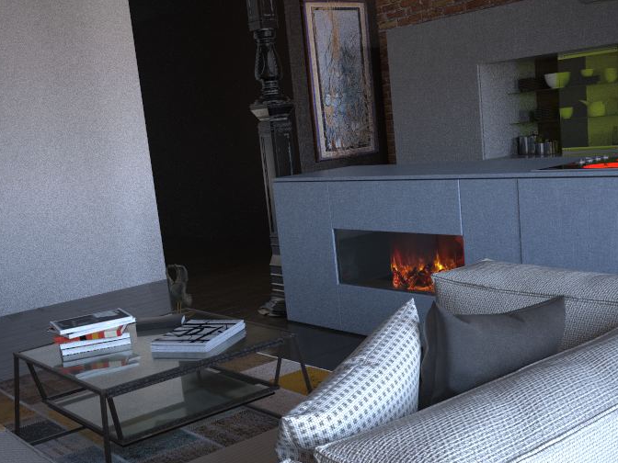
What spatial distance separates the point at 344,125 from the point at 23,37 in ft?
9.90

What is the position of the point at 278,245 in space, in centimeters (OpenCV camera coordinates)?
(-19, 9, 498)

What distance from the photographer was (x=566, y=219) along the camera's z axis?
3185 millimetres

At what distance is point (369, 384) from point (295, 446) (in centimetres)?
17

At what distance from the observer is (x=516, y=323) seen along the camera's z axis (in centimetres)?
162

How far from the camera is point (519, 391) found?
1.34 meters

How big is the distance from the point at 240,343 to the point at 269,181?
226cm

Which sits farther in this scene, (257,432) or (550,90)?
(550,90)

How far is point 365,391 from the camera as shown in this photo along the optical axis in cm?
136

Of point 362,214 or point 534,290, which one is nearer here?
point 534,290

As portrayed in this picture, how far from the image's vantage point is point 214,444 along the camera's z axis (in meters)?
2.95

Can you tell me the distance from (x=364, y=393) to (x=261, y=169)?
667 cm

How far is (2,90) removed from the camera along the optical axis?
5.76 meters

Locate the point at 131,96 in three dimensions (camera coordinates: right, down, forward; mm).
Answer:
(-1374, -1041, 6389)

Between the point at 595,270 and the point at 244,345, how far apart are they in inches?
54.4

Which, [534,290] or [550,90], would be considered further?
[550,90]

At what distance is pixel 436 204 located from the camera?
12.1 ft

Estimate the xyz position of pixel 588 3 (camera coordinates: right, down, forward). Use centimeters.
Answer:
(106, -86, 316)

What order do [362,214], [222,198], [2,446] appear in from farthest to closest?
1. [222,198]
2. [362,214]
3. [2,446]

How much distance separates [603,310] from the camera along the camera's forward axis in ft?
6.55

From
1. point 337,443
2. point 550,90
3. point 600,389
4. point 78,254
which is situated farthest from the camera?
point 550,90

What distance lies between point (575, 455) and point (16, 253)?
17.3ft

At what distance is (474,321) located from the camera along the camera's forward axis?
1527 millimetres
